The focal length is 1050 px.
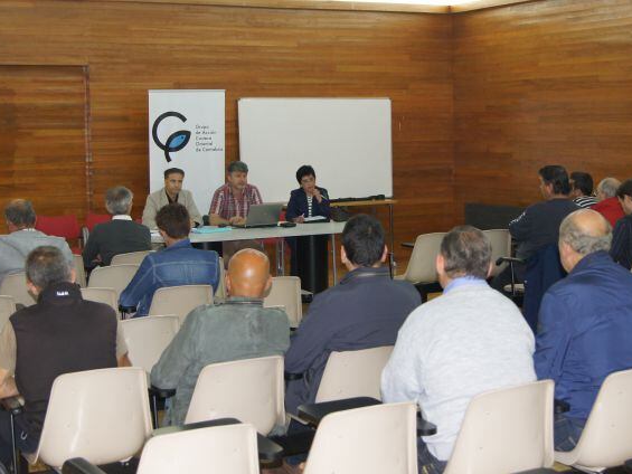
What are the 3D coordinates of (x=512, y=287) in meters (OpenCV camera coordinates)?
(1.57, 0.41, 8.33)

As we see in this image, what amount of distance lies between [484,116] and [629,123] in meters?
2.50

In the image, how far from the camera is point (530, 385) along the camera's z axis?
335 cm

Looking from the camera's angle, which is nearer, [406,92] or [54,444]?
[54,444]

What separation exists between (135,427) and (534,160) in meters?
9.34

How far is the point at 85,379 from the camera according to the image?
375 cm

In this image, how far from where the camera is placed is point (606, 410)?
11.8 ft

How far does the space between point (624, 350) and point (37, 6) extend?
348 inches

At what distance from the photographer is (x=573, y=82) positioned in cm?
1184

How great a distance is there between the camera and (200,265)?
6303 millimetres

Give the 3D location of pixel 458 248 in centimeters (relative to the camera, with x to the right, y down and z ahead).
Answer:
(50, 4, 371)

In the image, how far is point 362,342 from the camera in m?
4.30

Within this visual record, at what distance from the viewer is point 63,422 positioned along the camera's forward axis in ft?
12.4

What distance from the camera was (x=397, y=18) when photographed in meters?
13.4

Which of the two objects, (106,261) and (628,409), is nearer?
(628,409)

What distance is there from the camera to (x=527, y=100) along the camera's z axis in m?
12.5

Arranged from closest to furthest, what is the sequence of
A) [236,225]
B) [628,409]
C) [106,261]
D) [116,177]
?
[628,409]
[106,261]
[236,225]
[116,177]

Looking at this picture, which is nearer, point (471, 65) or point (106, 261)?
point (106, 261)

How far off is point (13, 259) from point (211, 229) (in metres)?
2.41

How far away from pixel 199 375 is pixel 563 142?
8.96 metres

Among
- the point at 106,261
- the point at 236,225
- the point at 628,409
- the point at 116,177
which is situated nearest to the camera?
the point at 628,409

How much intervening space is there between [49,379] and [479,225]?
994 cm

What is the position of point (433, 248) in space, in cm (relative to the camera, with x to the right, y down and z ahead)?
(95, 10, 848)
